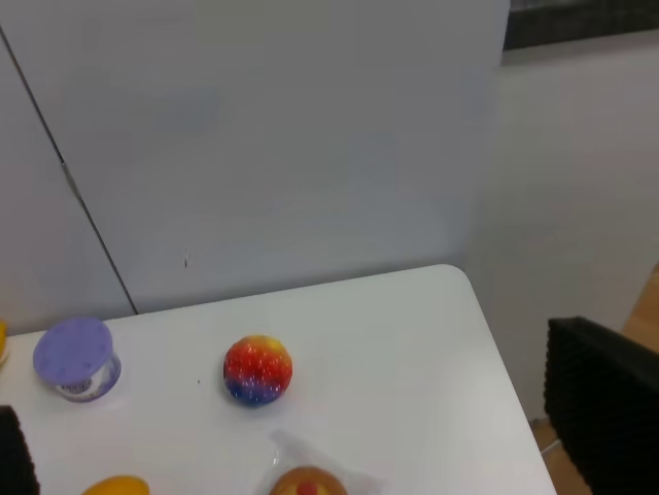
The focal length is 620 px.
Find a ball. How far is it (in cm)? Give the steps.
Position in the image: (257, 361)
Endpoints: (257, 335), (257, 405)
Size in the image = 405 - 335 = 70 px
True size ≈ 6.7 cm
Distance = focal length × true size / size in the image = 620 × 6.7 / 70 = 59.3 cm
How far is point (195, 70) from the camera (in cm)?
49.1
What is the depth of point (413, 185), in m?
0.626
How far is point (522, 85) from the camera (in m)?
0.581
